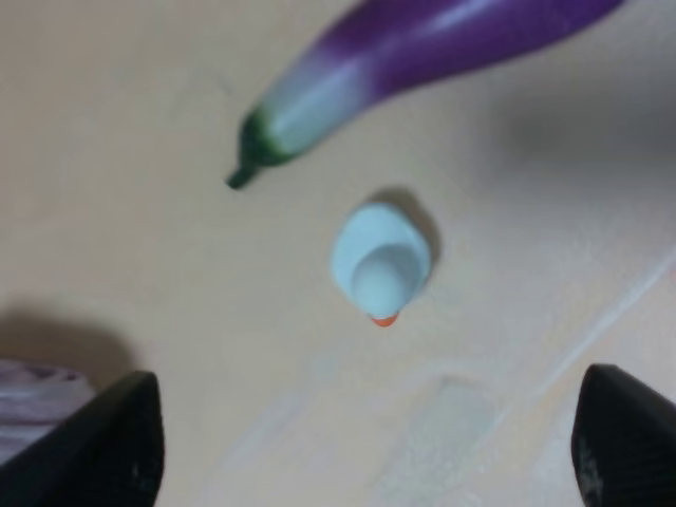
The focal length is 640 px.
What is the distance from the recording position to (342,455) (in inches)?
12.52

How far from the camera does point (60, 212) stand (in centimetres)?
31.7

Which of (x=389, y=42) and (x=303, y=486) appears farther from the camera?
(x=303, y=486)

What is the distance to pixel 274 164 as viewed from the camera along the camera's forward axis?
11.98 inches

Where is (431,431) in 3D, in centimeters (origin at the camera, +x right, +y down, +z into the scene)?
(4.6, 8.8, 31.4)

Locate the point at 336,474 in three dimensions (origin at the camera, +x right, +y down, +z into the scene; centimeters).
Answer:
(0.0, 11.1, 31.9)

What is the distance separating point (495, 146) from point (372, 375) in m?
0.124

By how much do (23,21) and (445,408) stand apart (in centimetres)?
27.5

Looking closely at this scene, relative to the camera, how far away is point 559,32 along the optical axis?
29.1 centimetres

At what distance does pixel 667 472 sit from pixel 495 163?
0.759 feet

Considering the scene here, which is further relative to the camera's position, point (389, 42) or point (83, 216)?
point (83, 216)

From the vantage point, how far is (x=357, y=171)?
0.303 metres

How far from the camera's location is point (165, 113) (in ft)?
1.008

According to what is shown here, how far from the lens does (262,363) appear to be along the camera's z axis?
12.49 inches

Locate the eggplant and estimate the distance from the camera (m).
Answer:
(412, 64), 0.288 m

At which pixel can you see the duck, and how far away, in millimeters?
[380, 261], 282 millimeters

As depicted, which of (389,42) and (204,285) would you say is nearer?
(389,42)

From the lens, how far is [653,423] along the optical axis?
0.086m

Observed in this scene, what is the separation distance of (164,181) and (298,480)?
16.1cm
